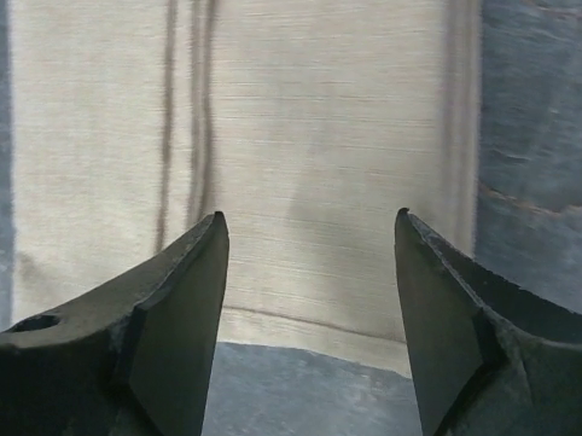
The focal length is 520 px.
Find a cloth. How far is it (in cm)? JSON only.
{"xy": [245, 7], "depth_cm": 18.5}
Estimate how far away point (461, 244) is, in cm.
17.6
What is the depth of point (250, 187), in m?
0.19
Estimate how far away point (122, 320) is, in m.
0.08
